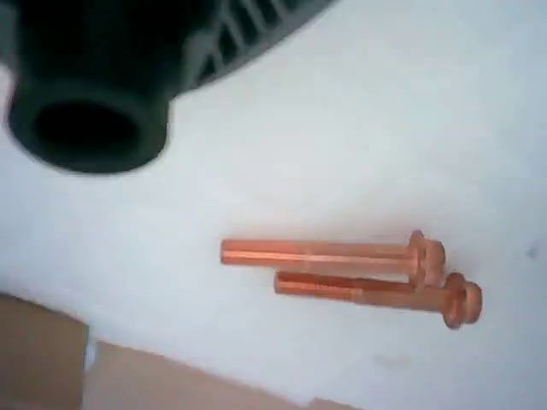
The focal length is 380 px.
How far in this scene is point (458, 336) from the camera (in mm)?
200

